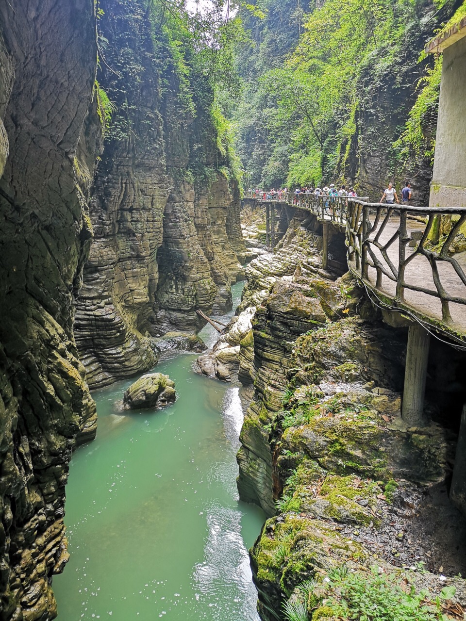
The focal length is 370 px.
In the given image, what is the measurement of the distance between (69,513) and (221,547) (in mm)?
4252

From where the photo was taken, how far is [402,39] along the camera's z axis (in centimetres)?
1708

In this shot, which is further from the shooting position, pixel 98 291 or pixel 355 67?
pixel 355 67

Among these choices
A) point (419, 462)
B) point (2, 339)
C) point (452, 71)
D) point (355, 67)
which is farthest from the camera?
point (355, 67)

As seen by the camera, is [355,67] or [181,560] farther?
[355,67]

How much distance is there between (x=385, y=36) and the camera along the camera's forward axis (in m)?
20.0

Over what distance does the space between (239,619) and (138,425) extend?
298 inches

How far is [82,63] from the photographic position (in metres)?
5.82

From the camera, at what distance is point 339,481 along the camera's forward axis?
458 centimetres

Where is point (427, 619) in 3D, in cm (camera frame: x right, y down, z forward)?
(150, 238, 289)

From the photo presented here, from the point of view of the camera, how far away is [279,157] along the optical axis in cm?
4144

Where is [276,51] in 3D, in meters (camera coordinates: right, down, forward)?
(5.04, -30.04, 43.47)

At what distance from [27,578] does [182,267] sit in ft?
58.4

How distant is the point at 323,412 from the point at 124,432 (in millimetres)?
9907

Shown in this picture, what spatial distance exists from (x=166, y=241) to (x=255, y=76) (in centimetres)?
3792

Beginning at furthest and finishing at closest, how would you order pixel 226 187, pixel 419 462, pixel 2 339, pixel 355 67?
pixel 226 187 → pixel 355 67 → pixel 2 339 → pixel 419 462

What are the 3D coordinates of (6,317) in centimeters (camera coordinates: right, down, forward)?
(-348, 11, 574)

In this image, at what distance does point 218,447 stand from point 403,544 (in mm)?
9205

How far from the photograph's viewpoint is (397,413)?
5.02 meters

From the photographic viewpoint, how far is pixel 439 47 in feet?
22.4

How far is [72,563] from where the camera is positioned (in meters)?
8.57

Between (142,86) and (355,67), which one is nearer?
(142,86)

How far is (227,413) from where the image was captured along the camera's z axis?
1445cm
